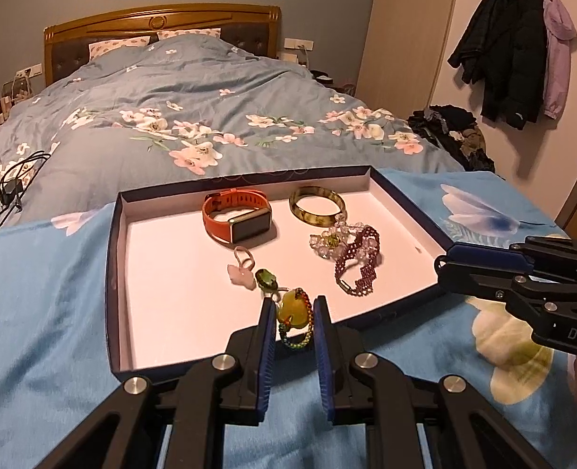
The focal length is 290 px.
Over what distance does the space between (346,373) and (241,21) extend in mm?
2299

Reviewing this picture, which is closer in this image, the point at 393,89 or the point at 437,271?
the point at 437,271

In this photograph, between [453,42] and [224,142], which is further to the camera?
[453,42]

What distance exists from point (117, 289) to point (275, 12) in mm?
2332

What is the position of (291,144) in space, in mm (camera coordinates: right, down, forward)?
(8, -219, 691)

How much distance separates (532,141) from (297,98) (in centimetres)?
127.7

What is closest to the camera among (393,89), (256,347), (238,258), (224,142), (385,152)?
(256,347)

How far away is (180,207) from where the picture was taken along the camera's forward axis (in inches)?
11.02

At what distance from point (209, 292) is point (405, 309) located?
154mm

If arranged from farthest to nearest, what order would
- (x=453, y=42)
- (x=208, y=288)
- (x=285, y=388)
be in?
1. (x=453, y=42)
2. (x=208, y=288)
3. (x=285, y=388)

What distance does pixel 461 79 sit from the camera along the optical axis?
1432 mm

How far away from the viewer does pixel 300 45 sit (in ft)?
6.681

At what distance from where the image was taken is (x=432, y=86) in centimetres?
168.1

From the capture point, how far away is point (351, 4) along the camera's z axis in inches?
73.52

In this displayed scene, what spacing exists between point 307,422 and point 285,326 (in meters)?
0.080

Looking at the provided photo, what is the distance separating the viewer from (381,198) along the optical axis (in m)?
0.345

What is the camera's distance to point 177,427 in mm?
51

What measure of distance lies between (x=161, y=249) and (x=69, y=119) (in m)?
0.639

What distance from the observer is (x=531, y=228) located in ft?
1.189

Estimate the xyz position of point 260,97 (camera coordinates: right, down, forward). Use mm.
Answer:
(-109, -519, 1017)

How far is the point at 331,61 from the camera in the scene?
87.70 inches

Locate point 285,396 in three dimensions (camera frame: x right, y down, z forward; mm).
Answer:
(-2, 101, 161)

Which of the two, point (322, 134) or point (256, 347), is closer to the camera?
point (256, 347)
